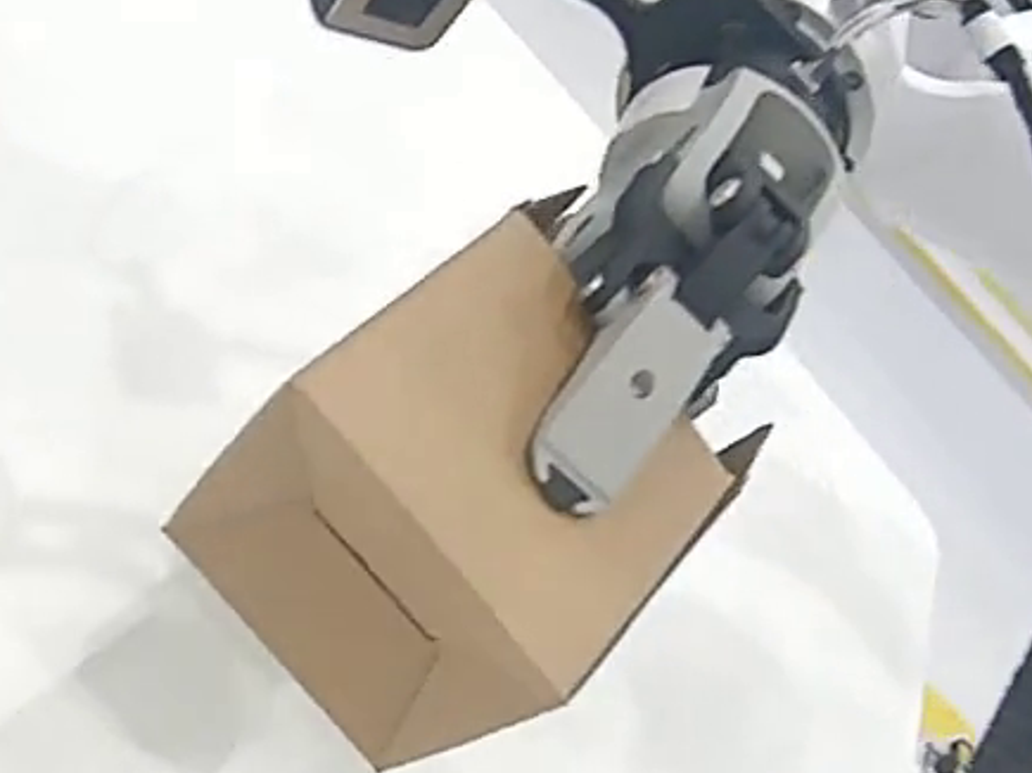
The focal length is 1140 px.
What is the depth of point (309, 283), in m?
0.452
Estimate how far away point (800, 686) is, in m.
0.550
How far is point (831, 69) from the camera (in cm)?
29.9
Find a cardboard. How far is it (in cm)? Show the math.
Position in the image: (376, 527)
Opposite edges: (347, 340), (611, 645)
Span in the image = sqrt((611 - 347)**2 + (645 - 340)**2) = 403 px
Physical span ~ 8.3 cm
Depth = focal length * physical span / span in the image = 1140 * 8.3 / 403 = 23.5 cm
